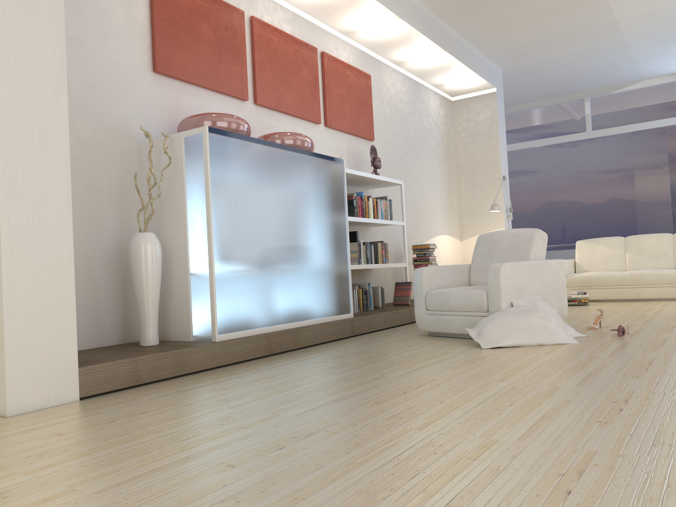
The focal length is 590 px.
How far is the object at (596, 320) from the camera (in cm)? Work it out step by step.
Edges: (600, 308), (591, 329)
Actual size ≈ 18.9 cm
Size in the image = √((600 - 591)² + (329 - 308)²) = 23 px
Depth = focal length × actual size / size in the image = 590 × 18.9 / 23 = 484.8 cm
